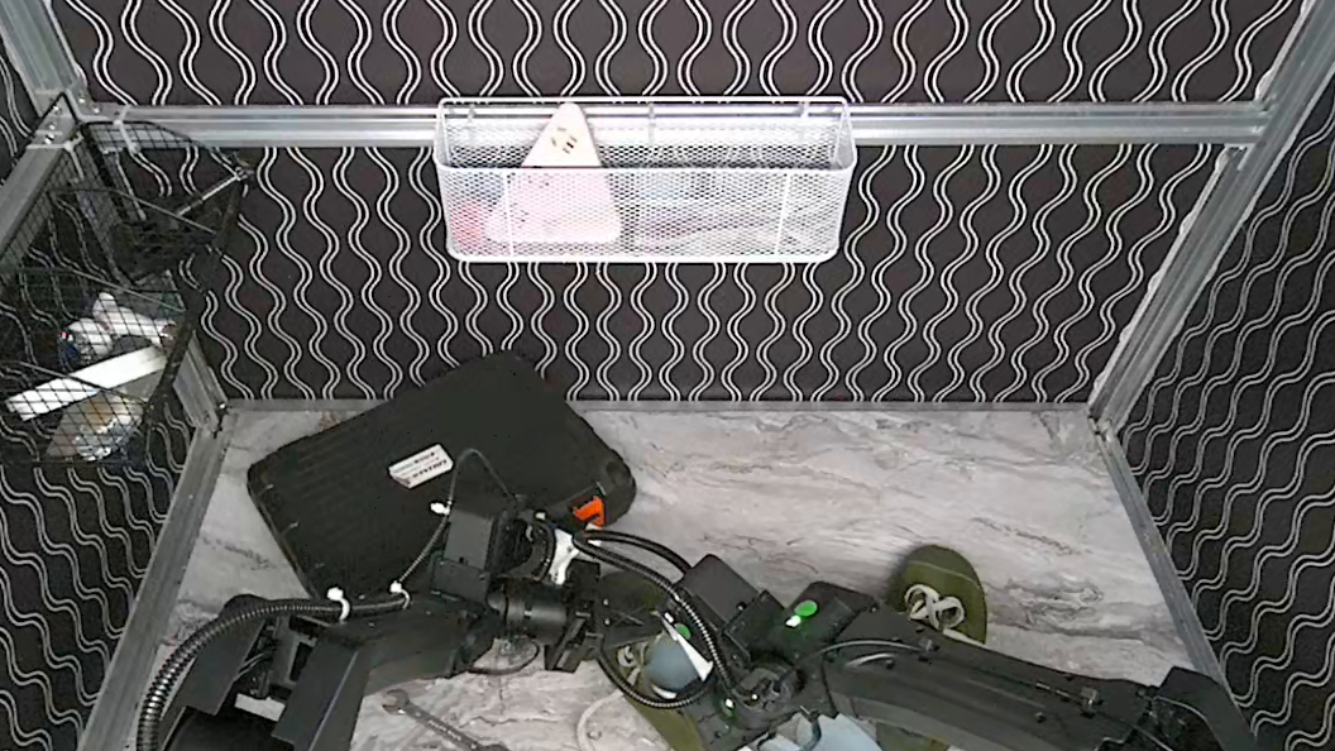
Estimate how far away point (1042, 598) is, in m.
1.048
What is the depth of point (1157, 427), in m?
1.169
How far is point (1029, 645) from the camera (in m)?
1.010
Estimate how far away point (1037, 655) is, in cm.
101.2
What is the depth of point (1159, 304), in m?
1.109
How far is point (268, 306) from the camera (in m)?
1.156
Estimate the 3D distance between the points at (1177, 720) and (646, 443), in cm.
78.0
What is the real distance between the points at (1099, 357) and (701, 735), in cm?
79.5
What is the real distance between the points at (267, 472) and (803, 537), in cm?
61.9
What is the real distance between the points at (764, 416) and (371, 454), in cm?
50.2
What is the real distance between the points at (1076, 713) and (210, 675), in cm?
47.6
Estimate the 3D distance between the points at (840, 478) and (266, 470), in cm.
67.8
